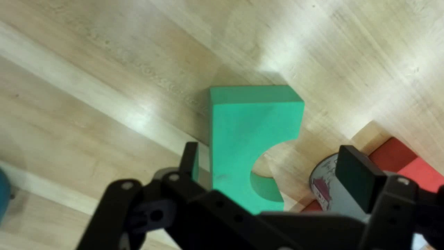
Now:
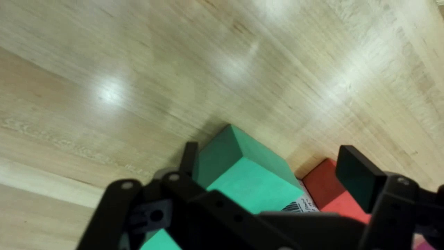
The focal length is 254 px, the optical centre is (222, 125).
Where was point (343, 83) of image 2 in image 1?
[412, 66]
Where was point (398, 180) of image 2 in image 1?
on the gripper
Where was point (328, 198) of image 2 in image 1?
[397, 167]
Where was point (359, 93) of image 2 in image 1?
[425, 76]
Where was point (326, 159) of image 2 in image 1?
[392, 137]
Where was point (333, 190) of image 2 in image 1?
[402, 161]
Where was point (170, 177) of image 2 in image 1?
on the gripper
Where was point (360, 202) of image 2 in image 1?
on the gripper
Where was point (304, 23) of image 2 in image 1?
[386, 14]
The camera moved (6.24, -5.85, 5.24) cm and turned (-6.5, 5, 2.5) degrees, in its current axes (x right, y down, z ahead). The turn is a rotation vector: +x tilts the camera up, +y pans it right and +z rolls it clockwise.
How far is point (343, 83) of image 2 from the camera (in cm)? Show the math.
Same point in image 1: (412, 66)
Lens distortion: small
Without the rotation = (412, 66) rotated by (6.5, -5, -2.5) degrees = (382, 31)
Shift in y = 31 - 83 = -52 px
Pixels from centre = 31 - 125 = -94 px
Depth = (focal length * move down - pixels from centre * move ahead) / shift = (254 * (-5.85) - (-94) * 5.24) / (-52) = (-1485.9 - (-492.56)) / (-52) = -993.34 / (-52) = 19.1 cm
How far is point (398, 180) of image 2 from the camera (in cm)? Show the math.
Same point in image 1: it moves with the camera, so can't triangulate
Depth: about 11.7 cm
